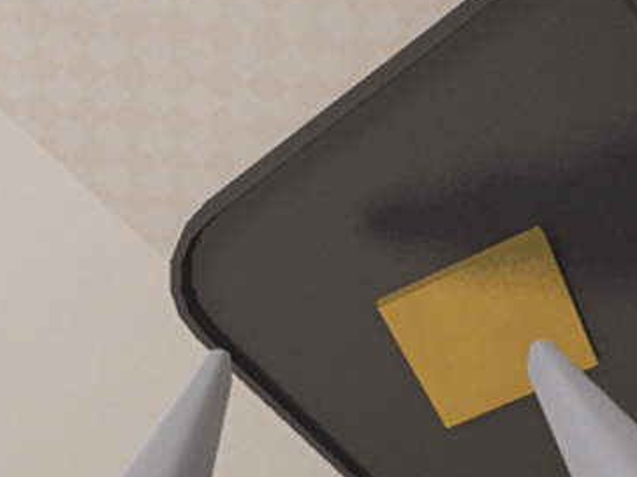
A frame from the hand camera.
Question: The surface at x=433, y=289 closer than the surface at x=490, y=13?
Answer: No.

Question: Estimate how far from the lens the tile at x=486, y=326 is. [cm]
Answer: 26.8

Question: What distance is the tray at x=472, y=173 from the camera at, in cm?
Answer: 24.5

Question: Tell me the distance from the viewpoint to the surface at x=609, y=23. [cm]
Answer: 22.1

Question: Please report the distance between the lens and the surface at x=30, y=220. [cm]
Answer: 25.6

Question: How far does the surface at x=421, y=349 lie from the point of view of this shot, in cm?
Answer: 27.3

